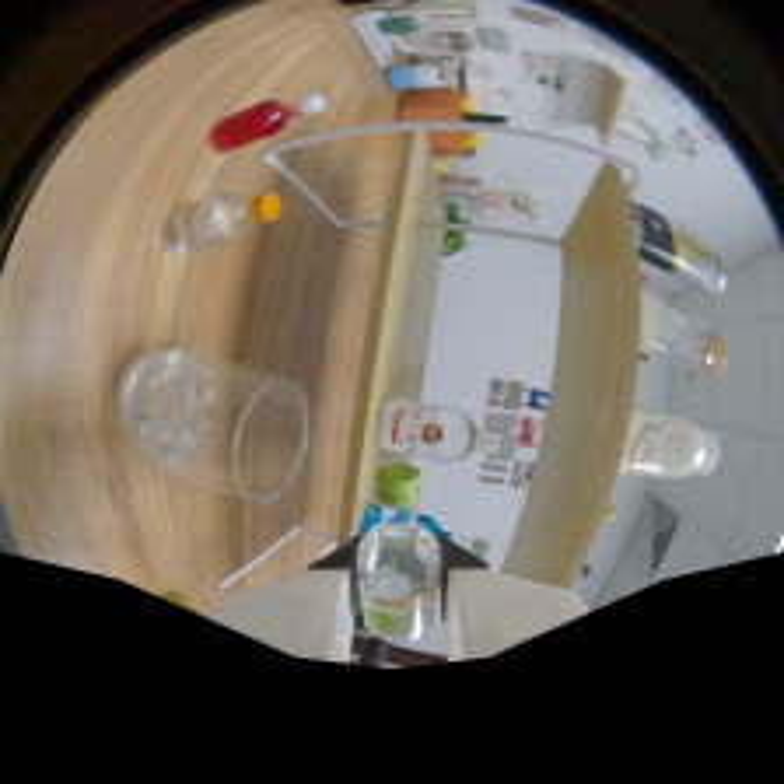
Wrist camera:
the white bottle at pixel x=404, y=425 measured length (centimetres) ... 6
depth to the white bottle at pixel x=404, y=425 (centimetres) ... 20
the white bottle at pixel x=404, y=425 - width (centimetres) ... 3
